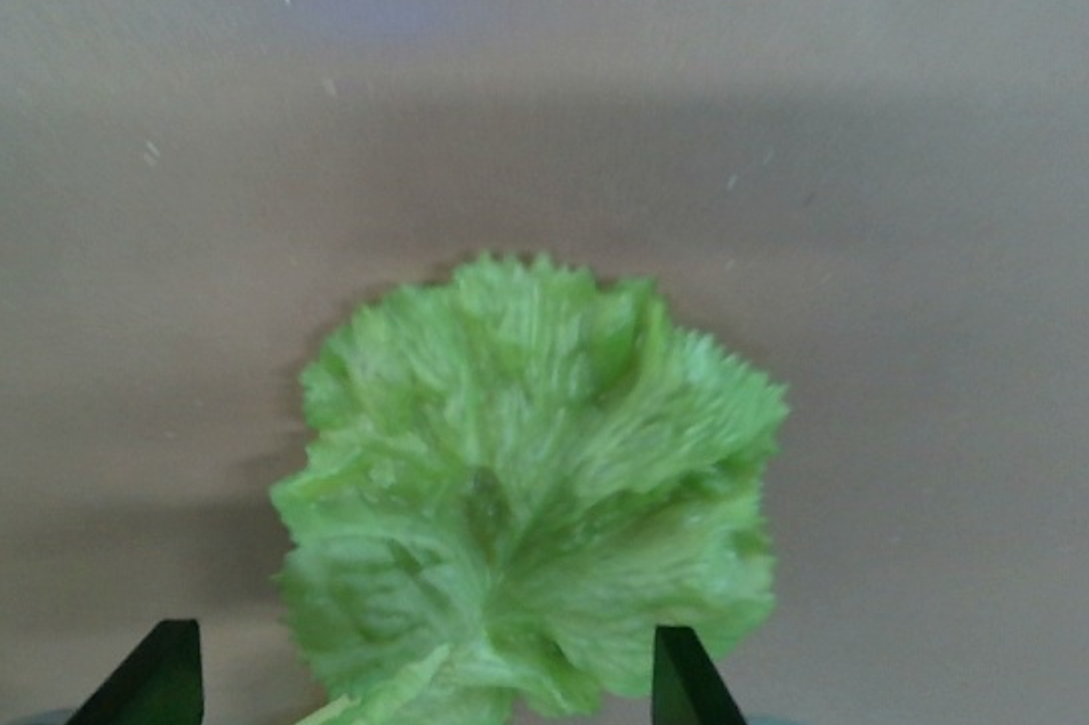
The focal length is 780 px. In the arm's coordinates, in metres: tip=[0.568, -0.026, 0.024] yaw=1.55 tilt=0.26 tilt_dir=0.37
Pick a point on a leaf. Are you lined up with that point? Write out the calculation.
Leaf: at (530, 526)
Spot straight below the gripper: (431, 606)
Offset right in the image ≈ 0.024 m
Offset up in the image ≈ 0.014 m
Image right, in the arm's axes = (cos(yaw), sin(yaw)) = (cos(1.55), sin(1.55)) = (0.021, 1.000)
Image up, in the arm's axes = (-sin(yaw), cos(yaw)) = (-1.000, 0.021)
Move = offset right × image right + offset up × image up = 0.024 × (0.021, 1.000) + 0.014 × (-1.000, 0.021) = (-0.013, 0.024) m
New position = tip + move = (0.568, -0.026) + (-0.013, 0.024) = (0.555, -0.002) m
Distance to move = √((-0.013)² + 0.024²) = 0.027 m
Lined up (within 0.02 m)? 0.027 ≥ 0.02, so no
